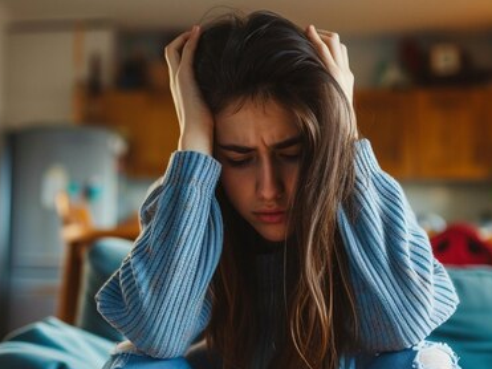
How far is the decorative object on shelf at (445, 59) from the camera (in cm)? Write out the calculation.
Endpoints: (445, 43), (445, 77)
Real span: about 23.3 cm
Apparent span = 77 - 43 = 34 px
Focal length: about 760 px
Depth = focal length * real span / apparent span = 760 * 23.3 / 34 = 520.8 cm
